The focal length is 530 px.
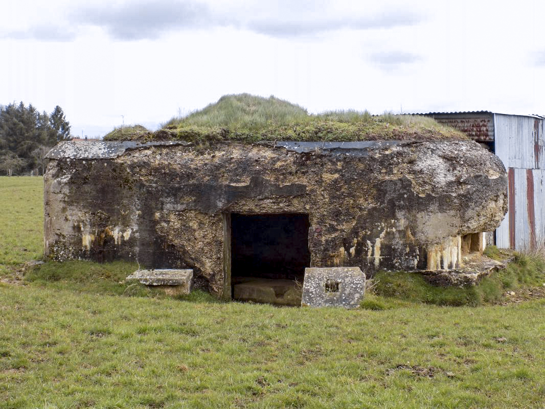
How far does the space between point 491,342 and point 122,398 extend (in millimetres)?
4030

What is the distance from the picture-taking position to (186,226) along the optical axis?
9195 millimetres

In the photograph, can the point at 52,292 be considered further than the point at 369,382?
Yes

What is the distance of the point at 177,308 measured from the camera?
25.0ft

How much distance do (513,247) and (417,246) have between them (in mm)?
6443

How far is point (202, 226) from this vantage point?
9.19 meters

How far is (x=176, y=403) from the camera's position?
447cm

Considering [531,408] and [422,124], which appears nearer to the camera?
[531,408]

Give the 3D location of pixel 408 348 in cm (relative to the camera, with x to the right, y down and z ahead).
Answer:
(150, 159, 583)

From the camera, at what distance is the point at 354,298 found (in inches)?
313

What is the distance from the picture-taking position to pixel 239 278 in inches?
475

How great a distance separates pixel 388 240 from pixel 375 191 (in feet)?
2.76

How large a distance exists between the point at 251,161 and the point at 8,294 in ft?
14.2

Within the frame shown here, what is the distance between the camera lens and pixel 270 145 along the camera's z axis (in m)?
9.34

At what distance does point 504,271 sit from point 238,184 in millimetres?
5310

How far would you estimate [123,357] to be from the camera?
5.48 metres

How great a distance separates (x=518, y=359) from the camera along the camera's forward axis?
5.37m

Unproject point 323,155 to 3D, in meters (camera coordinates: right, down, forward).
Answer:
(0.88, -0.84, 9.09)

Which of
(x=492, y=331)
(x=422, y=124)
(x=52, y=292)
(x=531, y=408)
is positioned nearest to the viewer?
(x=531, y=408)

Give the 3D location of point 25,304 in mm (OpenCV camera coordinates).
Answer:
(-3397, 1374, 7277)

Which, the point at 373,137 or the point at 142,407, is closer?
the point at 142,407

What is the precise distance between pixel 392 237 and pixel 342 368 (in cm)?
399

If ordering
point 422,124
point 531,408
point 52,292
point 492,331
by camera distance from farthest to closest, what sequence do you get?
1. point 422,124
2. point 52,292
3. point 492,331
4. point 531,408
